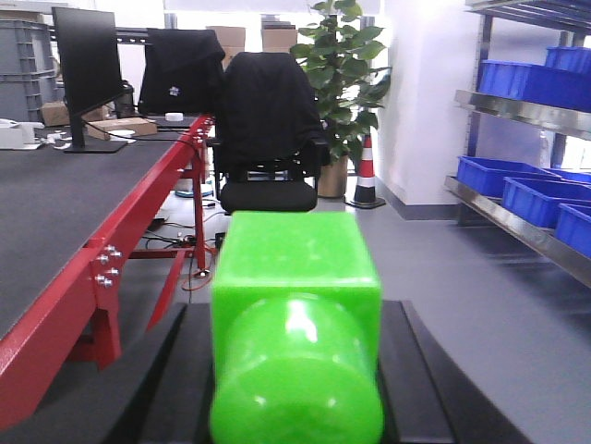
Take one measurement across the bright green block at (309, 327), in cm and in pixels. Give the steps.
True span ≈ 3.3 cm
Edge pixels: (211, 327), (379, 327)
Span in pixels = 379 - 211 = 168 px
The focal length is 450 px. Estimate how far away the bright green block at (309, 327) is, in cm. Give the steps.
Depth = focal length * true span / span in pixels = 450 * 3.3 / 168 = 8.8 cm
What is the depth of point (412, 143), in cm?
310.6
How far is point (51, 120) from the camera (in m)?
2.14
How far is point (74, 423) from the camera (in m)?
0.07
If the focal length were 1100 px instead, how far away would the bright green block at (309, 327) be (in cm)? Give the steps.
Depth = focal length * true span / span in pixels = 1100 * 3.3 / 168 = 21.6 cm
